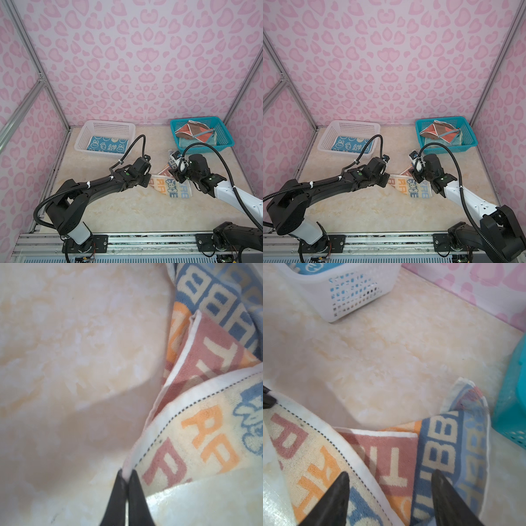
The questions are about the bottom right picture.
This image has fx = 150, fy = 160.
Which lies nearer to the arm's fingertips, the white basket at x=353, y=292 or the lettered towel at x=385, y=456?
The lettered towel.

